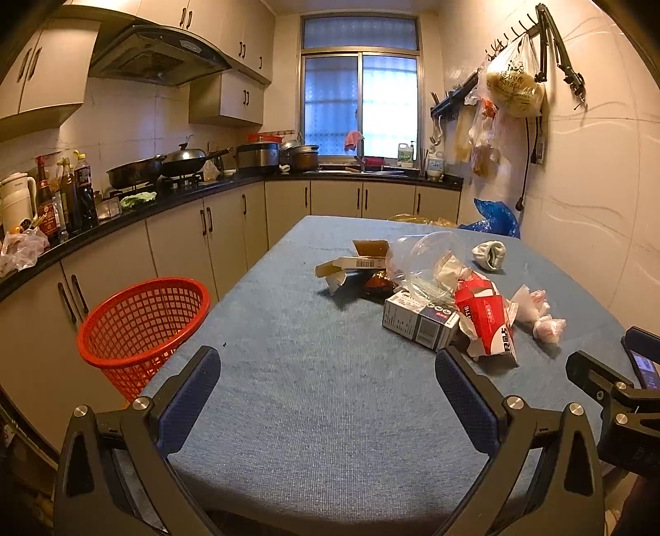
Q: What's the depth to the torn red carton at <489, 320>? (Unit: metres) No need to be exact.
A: 0.20 metres
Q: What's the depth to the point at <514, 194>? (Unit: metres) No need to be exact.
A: 0.84 metres
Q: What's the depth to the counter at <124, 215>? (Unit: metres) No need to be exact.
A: 0.63 metres
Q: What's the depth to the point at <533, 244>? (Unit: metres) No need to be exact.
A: 0.72 metres
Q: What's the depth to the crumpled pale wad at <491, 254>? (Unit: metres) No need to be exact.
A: 0.41 metres
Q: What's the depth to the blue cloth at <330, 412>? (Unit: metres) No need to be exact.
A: 0.17 metres
